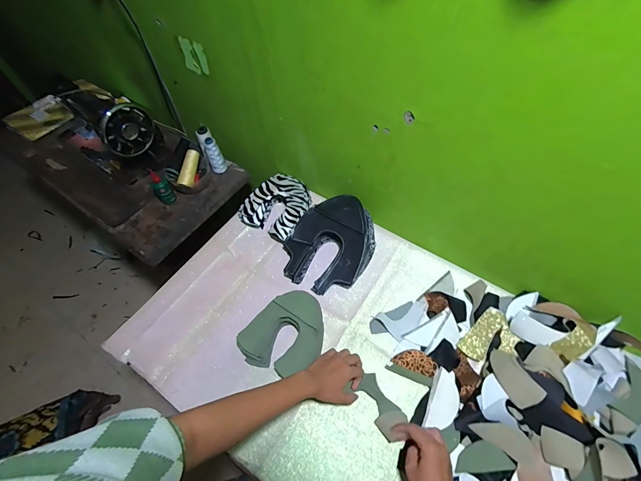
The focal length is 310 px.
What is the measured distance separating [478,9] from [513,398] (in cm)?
61.4

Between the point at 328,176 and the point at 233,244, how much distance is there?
31.1cm

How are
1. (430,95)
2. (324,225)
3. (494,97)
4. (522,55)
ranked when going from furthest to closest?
(324,225)
(430,95)
(494,97)
(522,55)

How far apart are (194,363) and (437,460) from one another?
505 millimetres

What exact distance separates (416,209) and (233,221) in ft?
1.546

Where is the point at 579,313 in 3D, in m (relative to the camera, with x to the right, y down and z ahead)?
(0.529, 0.149, 0.640)

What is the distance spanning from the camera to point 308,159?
86.2cm

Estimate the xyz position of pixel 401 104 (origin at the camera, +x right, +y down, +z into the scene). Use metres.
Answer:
(0.141, -0.237, 0.545)

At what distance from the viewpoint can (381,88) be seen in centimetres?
54.8

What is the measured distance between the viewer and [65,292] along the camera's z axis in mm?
1645

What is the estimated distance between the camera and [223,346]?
2.309 feet

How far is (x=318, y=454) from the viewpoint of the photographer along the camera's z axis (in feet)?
1.901

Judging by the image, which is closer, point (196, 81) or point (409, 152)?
point (409, 152)

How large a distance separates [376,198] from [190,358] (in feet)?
1.860

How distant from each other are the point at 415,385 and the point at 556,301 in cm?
35.3

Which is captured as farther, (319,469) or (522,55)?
(319,469)

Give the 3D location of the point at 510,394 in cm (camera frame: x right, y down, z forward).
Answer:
(34.3, 27.9, 56.8)

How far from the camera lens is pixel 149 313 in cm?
72.3

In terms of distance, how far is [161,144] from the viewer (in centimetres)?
97.8

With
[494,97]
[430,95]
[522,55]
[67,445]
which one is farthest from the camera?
[430,95]

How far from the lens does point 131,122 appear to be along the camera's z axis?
0.851 m

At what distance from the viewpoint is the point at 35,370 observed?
1.478 m

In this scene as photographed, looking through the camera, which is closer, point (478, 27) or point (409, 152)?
point (478, 27)
